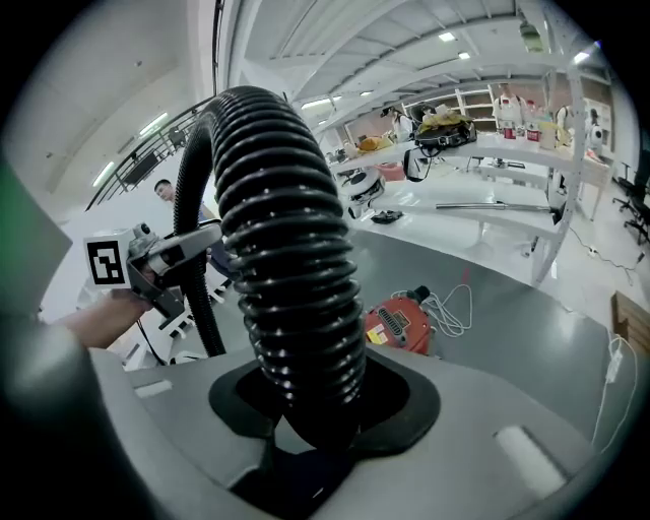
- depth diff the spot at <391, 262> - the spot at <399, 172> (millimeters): -913
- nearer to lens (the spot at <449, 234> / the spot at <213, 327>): spot at <213, 327>
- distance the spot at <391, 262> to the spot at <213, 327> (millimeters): 1232
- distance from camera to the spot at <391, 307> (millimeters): 495
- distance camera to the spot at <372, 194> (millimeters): 1404
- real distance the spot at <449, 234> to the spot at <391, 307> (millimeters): 1301
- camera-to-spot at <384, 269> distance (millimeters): 1175
